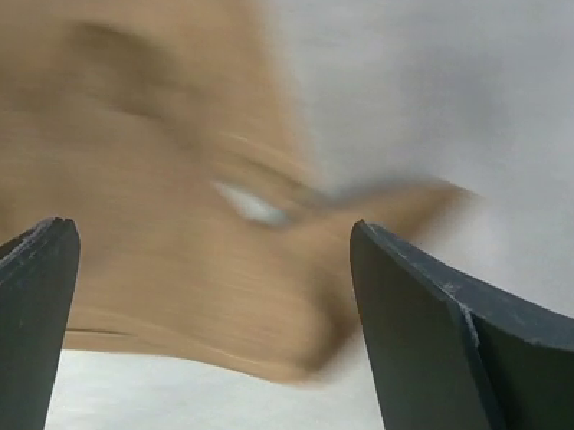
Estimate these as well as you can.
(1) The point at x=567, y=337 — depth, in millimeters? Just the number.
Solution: 79
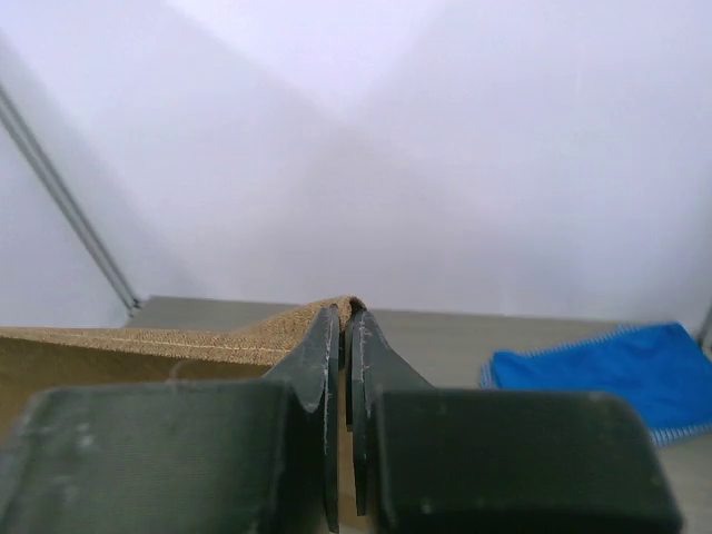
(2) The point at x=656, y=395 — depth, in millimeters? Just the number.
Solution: 591
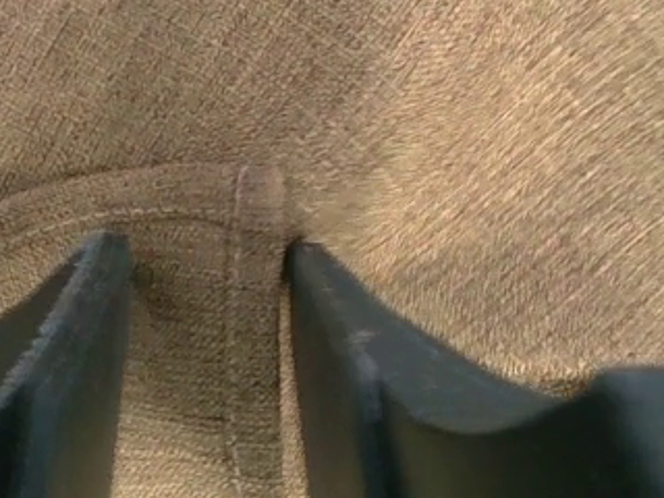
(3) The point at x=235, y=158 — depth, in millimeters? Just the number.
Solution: 170
